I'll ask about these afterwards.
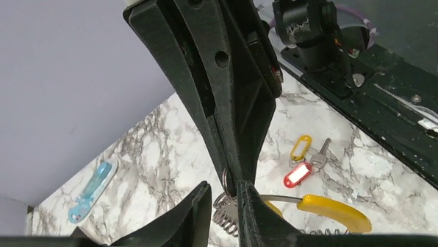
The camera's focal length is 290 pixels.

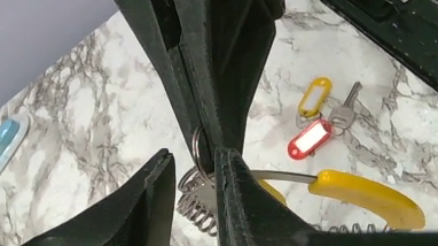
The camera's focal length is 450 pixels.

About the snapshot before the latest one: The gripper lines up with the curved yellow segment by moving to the right.
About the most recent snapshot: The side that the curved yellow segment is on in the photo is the right.
